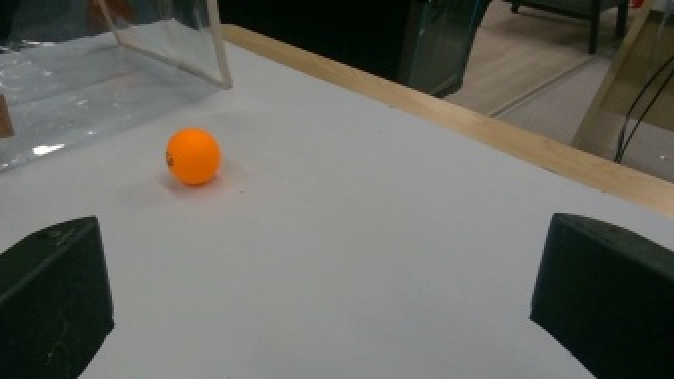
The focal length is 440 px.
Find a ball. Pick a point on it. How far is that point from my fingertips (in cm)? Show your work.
Where the fingertips would meet: at (324, 264), depth ≈ 11.2 cm
Ball: at (194, 156), depth ≈ 30.6 cm
Ahead = object depth − fingertip depth = 30.6 − 11.2 = 19.4 cm
Right of the fingertips ≈ -7.7 cm
Down from the fingertips ≈ -6.5 cm
Straight-line distance = √(ahead² + right² + down²) = √(19.4² + (-7.7)² + (-6.5)²) = 21.9 cm
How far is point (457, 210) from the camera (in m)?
0.31
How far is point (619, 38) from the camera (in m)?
2.74
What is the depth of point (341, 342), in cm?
22.6
